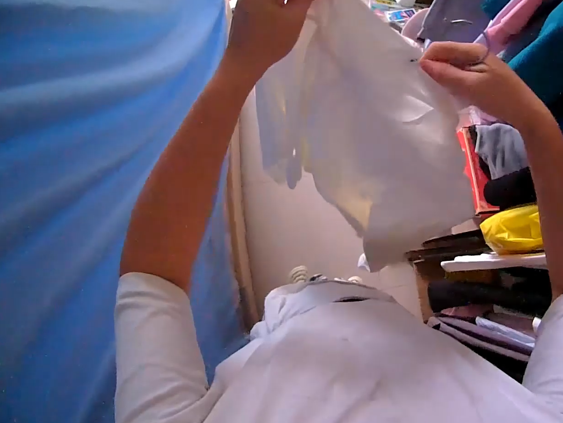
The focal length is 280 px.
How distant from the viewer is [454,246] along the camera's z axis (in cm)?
94.7

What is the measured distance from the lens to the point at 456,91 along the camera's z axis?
20.6cm

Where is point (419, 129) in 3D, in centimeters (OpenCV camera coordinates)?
(14.5, -9.0, 27.0)

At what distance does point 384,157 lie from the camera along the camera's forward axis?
36.3 cm

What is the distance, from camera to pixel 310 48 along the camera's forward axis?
0.879 ft

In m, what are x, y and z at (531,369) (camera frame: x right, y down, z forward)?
(0.231, 0.159, 0.159)

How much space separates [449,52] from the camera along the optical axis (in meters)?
0.186

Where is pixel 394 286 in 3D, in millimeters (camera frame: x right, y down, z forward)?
(489, 337, 1145)

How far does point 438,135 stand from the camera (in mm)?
261

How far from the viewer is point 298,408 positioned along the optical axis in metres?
0.169

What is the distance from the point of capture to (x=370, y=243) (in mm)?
625

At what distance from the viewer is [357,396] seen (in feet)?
0.574
